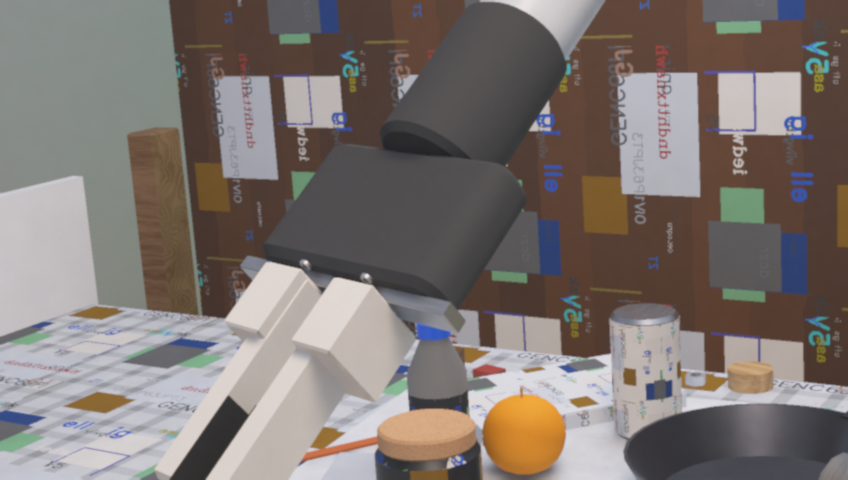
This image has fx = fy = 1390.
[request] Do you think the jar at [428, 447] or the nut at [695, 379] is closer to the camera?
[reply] The jar
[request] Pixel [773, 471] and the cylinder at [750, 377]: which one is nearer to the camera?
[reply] Pixel [773, 471]
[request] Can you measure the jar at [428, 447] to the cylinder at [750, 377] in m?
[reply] 0.58m
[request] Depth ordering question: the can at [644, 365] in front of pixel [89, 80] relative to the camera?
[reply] Yep
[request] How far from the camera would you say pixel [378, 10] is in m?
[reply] 1.95m
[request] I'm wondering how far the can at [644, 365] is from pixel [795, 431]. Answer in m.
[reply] 0.15m
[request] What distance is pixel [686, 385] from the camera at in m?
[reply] 1.49m
